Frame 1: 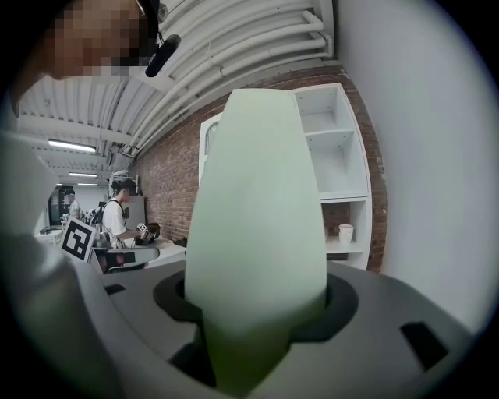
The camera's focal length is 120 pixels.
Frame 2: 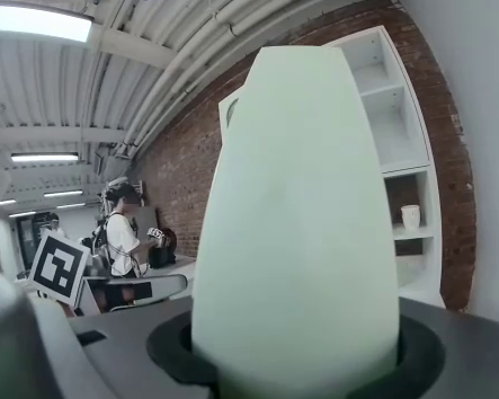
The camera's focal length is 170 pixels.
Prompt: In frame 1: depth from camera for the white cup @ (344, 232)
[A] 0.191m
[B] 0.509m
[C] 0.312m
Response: [B]

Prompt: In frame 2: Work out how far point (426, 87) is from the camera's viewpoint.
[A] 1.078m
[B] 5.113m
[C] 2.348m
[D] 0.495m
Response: [D]

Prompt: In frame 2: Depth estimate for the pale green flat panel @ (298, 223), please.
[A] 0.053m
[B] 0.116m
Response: [A]

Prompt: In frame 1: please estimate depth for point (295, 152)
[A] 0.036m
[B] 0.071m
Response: [B]

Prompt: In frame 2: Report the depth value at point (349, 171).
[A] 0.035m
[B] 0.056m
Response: [B]

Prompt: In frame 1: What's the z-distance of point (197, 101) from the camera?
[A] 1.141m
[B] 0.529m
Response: [A]

